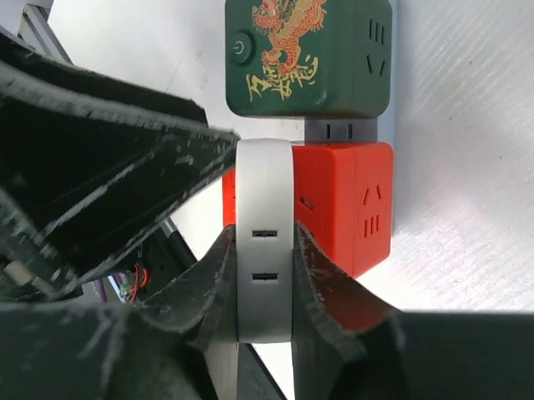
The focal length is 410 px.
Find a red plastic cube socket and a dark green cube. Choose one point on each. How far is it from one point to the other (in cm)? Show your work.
Red plastic cube socket: at (343, 172), depth ≈ 15.0 cm
Dark green cube: at (306, 16), depth ≈ 14.6 cm
Difference across the image ≈ 5.8 cm
Depth difference = 15.0 - 14.6 = 0.4 cm
Distance = sqrt(difference across the image^2 + depth difference^2) = sqrt(5.8^2 + 0.4^2) = 5.8 cm
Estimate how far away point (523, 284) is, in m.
0.19
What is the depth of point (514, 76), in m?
0.19
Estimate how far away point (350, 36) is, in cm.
14.8
